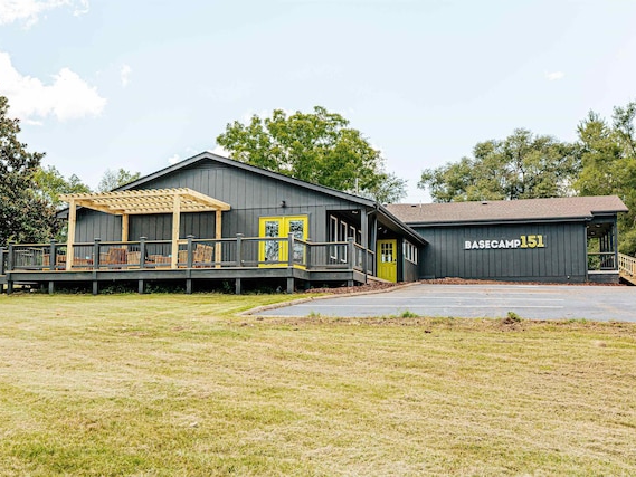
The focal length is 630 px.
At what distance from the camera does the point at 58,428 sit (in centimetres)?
443

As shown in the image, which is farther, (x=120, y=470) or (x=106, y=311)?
(x=106, y=311)

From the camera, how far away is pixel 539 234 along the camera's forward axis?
1013 inches

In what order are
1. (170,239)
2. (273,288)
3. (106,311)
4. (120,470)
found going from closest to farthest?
(120,470) → (106,311) → (273,288) → (170,239)

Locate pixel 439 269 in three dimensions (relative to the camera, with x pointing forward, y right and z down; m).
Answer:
(27.16, 5.28, 1.35)

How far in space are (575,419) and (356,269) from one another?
39.1ft

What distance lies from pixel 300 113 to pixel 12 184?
16.4 metres

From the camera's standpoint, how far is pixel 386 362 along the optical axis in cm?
652

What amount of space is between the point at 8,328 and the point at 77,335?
60.4 inches

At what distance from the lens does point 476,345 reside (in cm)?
724

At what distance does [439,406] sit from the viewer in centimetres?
506

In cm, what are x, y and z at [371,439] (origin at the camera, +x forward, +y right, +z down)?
(432, 37, 139)

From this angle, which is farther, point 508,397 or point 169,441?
point 508,397

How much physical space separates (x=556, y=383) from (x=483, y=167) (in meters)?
41.2

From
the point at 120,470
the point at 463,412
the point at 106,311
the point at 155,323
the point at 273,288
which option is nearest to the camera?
the point at 120,470

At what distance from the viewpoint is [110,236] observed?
20135mm

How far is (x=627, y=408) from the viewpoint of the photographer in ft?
16.7

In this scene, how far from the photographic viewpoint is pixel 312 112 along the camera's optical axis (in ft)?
126

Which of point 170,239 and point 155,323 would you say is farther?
point 170,239

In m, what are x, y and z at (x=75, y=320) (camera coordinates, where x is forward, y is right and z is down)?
(9.96, -3.85, 1.30)

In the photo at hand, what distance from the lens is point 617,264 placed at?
2499 centimetres

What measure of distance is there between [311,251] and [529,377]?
11.8 meters

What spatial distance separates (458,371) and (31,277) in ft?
48.3
